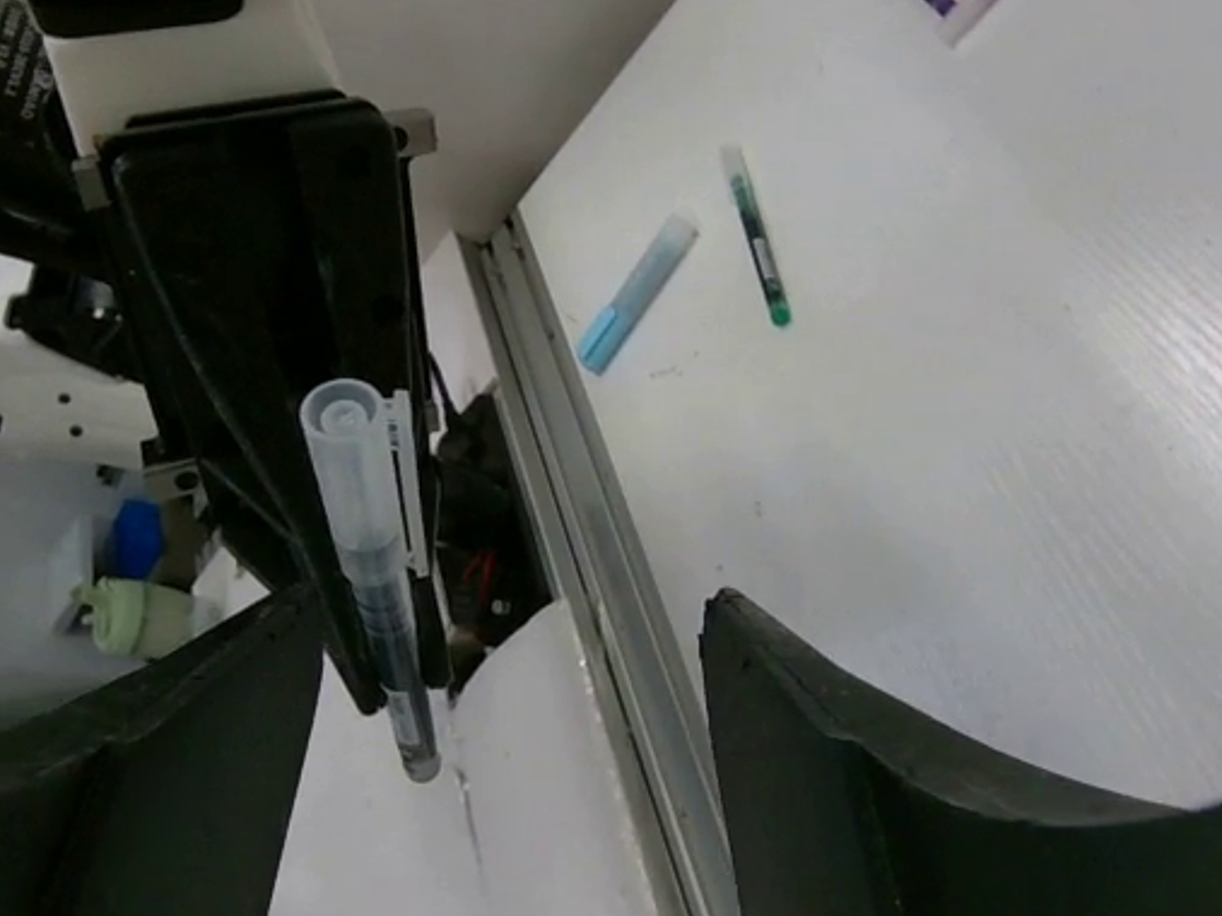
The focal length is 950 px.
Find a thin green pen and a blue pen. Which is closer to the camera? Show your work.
Thin green pen: at (779, 309), depth ≈ 53.7 cm
Blue pen: at (651, 273), depth ≈ 62.8 cm
Compare the depths: 53.7 < 62.8
Closer: thin green pen
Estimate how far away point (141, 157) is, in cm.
18.5
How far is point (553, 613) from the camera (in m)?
0.620
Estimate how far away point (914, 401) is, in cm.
45.9
